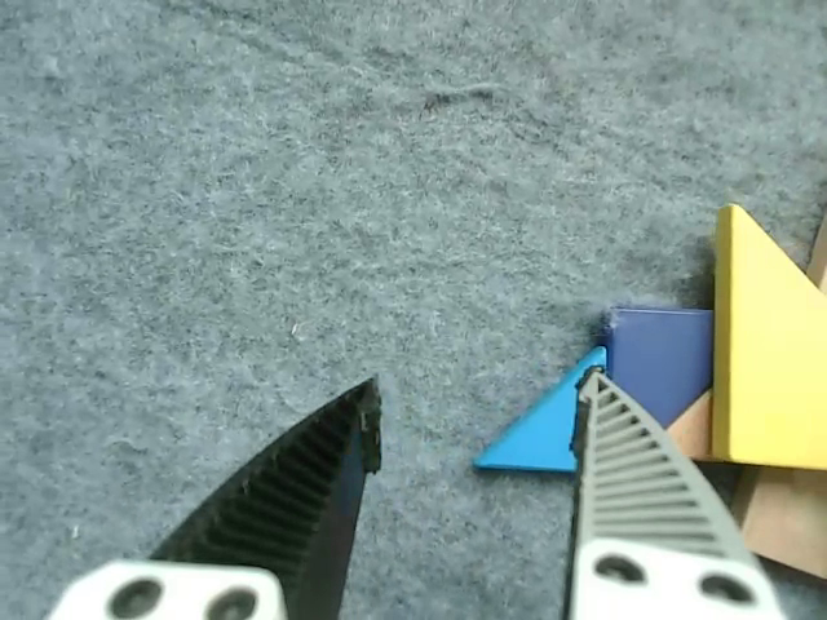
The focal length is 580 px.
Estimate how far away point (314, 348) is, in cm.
16.8
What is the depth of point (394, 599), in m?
0.164
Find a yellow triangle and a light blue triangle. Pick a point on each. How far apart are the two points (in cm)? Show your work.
Yellow triangle: at (770, 310), depth ≈ 15.2 cm
Light blue triangle: at (535, 442), depth ≈ 15.8 cm
Gap across the image ≈ 6.9 cm
Depth gap = 15.8 - 15.2 = 0.6 cm
Total distance = sqrt(gap across the image^2 + depth gap^2) = sqrt(6.9^2 + 0.6^2) = 6.9 cm
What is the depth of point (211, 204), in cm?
17.1
